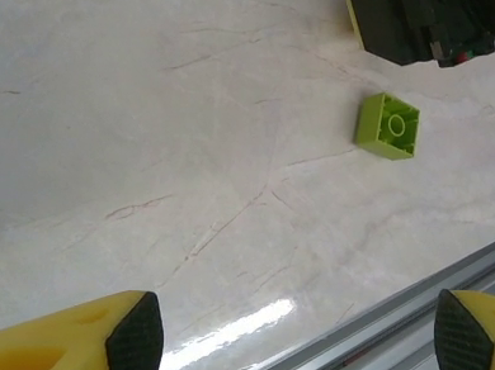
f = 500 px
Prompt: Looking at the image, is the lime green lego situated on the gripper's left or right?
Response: right

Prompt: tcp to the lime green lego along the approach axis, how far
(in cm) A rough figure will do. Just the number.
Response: 20

